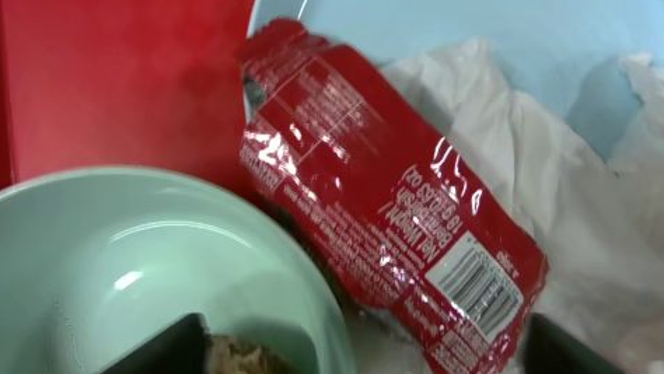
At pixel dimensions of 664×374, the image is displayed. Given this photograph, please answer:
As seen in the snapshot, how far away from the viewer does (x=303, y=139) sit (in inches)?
4.75

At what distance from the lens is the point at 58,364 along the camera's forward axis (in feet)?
0.51

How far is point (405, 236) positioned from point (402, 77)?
0.05m

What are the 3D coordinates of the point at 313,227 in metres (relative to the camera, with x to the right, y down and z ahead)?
(-0.005, 0.011, 0.123)

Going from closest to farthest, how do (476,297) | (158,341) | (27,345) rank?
(158,341)
(476,297)
(27,345)

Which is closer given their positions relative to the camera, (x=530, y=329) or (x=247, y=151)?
(x=530, y=329)

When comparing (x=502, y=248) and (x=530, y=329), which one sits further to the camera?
(x=502, y=248)

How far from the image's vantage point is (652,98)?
0.15 m

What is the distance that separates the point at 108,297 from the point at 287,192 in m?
0.08

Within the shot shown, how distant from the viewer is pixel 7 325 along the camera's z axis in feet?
0.46

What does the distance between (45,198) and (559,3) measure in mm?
181

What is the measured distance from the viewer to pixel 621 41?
165 mm

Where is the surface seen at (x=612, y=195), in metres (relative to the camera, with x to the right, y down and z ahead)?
(0.090, 0.003, 0.138)

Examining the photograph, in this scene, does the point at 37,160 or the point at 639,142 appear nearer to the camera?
the point at 639,142

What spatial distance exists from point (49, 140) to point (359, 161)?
0.11 m

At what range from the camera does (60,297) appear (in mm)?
150

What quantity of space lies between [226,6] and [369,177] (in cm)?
9.2

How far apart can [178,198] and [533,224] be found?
0.11m

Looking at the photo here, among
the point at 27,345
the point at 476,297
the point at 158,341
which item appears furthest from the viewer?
the point at 27,345

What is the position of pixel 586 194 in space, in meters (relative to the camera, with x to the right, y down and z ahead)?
(0.083, 0.002, 0.141)

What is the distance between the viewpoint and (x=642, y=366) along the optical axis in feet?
0.42

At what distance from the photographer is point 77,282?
15.1 centimetres

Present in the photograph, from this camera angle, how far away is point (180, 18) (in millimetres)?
166
